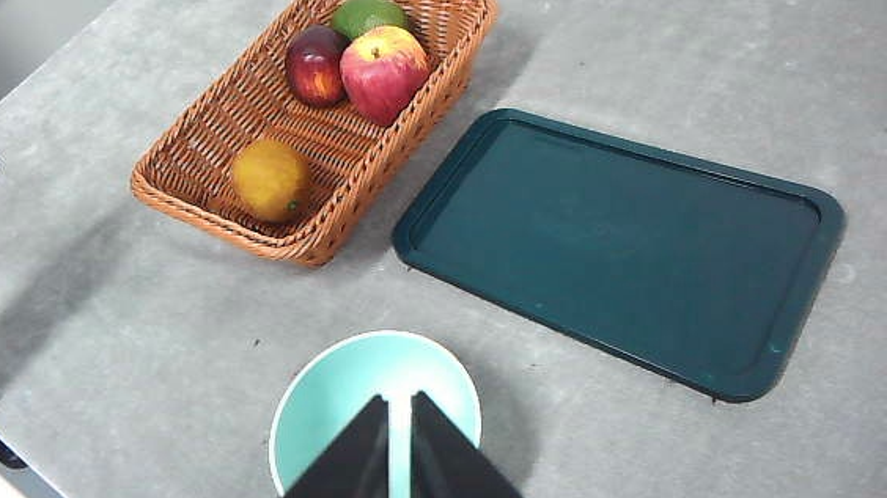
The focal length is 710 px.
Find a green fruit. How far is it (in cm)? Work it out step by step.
Position in the image: (367, 13)
Edges: (330, 22), (401, 8)
Span in the image = √((401 - 330)² + (22 - 8)²) = 72 px
Actual span ≈ 6.5 cm
Depth = focal length · actual span / span in the image = 710 · 6.5 / 72 = 64.1 cm
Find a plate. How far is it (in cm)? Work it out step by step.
Position in the image: (620, 242)
Edges: (446, 157), (809, 312)
Span in the image = √((809 - 446)² + (312 - 157)²) = 395 px
Actual span ≈ 27.2 cm
Depth = focal length · actual span / span in the image = 710 · 27.2 / 395 = 48.9 cm
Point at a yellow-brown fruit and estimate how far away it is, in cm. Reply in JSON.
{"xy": [269, 175], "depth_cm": 54.4}
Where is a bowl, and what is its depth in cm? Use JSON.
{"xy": [329, 415], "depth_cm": 42.9}
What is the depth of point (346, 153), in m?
0.60
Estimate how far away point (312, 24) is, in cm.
65.1
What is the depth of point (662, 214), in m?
0.49
